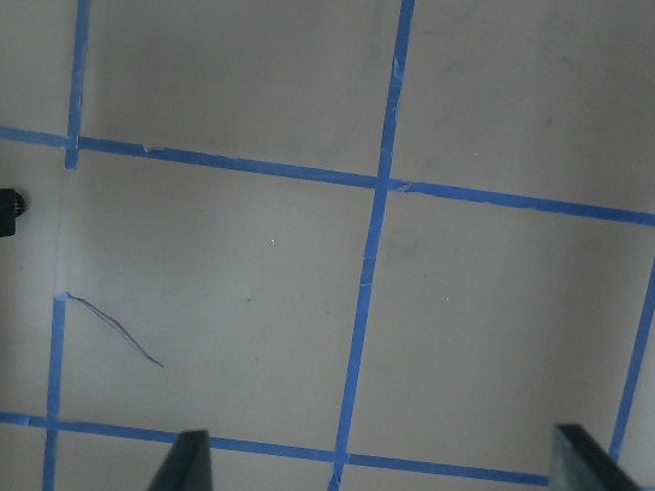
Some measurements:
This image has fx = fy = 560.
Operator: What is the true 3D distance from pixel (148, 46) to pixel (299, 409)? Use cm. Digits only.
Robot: 31.8
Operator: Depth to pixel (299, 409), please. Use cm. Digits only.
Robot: 47.8
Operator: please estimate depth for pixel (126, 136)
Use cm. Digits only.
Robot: 43.8
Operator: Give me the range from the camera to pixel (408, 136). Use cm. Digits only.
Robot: 44.0
